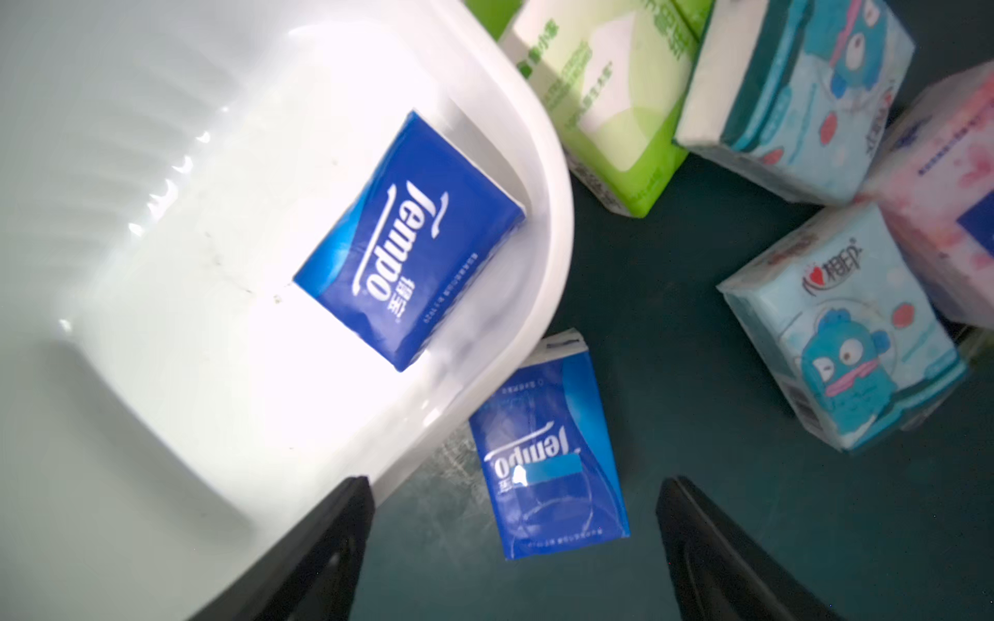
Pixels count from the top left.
Prompt: Starting at the green pack @ (602, 57) in the picture, which horizontal direction leads away from the teal pack @ (833, 50), right or left?
Response: left

Prompt: Approaching the light blue pack @ (826, 300) to sweep it over to the green pack @ (602, 57): come at it from the left or right, in camera terms?
Response: right

Prompt: Starting at the light blue pack @ (826, 300) in the picture, which horizontal direction leads away from the dark blue pack @ (412, 240), right or left?
Response: right

Prompt: To tow the dark blue pack @ (412, 240) farther from the teal pack @ (833, 50), which way should the robot drag it, left or right?
Response: left

